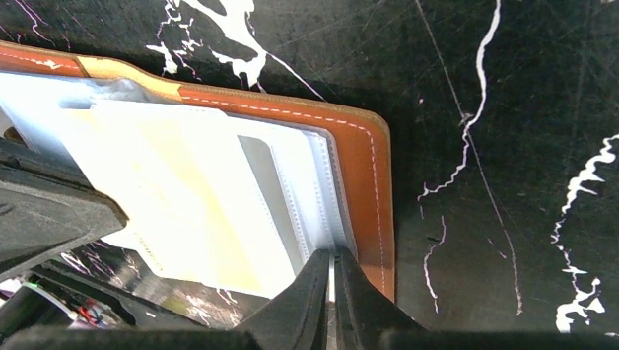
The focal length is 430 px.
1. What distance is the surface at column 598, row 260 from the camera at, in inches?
4.0 inches
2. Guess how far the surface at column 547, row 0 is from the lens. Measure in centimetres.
7.0 centimetres
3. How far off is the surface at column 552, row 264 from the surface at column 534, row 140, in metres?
0.042 metres
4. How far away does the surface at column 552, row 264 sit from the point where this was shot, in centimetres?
10.9 centimetres
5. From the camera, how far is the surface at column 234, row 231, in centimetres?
15.2 centimetres
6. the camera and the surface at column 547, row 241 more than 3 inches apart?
Yes
